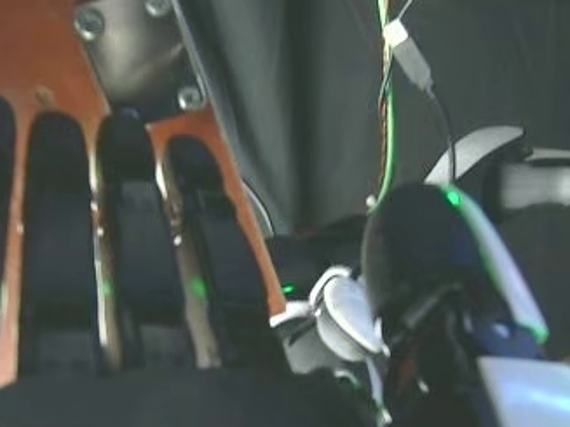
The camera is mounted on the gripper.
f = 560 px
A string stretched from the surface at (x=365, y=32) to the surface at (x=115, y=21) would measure 64.2 cm.
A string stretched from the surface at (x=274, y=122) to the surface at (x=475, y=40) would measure 31.8 cm.
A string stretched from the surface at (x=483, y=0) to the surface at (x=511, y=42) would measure 8.0 cm.
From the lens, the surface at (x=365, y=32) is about 78.4 cm away.
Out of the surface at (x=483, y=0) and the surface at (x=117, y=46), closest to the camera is the surface at (x=117, y=46).
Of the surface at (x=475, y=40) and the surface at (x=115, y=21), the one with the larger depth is the surface at (x=475, y=40).
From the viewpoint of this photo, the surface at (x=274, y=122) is 79.1 cm away.
